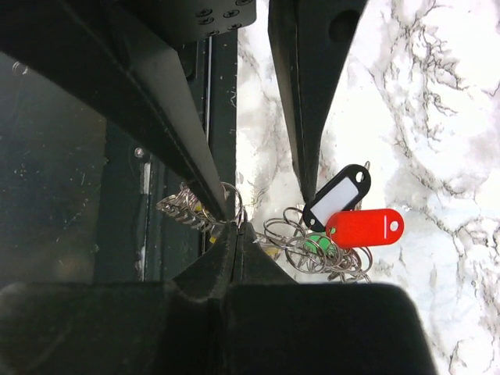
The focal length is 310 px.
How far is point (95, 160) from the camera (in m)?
0.367
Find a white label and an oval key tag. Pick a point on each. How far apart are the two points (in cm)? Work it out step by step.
White label: pixel (337, 197), depth ≈ 18.3 cm
Oval key tag: pixel (363, 228), depth ≈ 18.0 cm
Difference in the image plane ≈ 2.3 cm
Depth difference = 18.3 - 18.0 = 0.3 cm
Straight-line distance = √(difference in the image plane² + depth difference²) = √(2.3² + 0.3²) = 2.3 cm
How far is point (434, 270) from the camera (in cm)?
27.0
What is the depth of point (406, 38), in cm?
31.4
